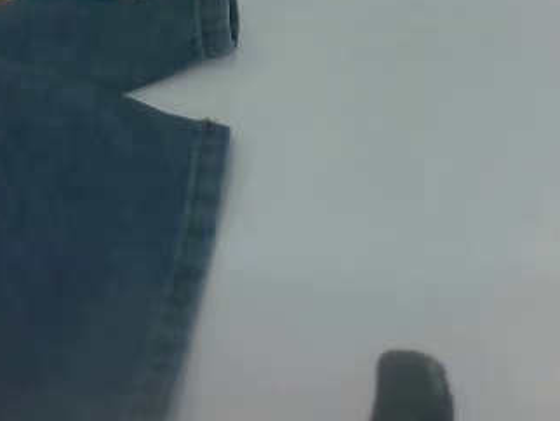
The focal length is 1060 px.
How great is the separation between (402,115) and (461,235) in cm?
7.6

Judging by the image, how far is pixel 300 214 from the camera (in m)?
0.503

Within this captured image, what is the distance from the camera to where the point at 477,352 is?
0.464 meters

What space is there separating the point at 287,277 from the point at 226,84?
0.120 m

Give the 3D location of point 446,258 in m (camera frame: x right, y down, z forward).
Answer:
(0.077, 0.022, 0.490)

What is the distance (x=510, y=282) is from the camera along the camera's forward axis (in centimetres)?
48.3

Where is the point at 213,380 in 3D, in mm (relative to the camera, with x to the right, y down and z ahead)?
(-28, 72, 458)

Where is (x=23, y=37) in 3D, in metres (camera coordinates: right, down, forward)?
(-0.130, -0.088, 0.536)

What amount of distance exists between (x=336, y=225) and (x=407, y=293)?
0.048m

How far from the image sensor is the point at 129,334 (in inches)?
18.01

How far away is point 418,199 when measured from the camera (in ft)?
1.665

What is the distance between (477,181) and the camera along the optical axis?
0.513 meters

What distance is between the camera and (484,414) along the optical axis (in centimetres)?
44.9

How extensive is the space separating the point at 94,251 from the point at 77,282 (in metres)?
0.016

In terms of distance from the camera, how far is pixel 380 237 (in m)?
0.496

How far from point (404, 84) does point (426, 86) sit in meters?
0.012

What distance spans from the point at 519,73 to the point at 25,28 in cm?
25.7

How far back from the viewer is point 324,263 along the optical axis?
0.489m
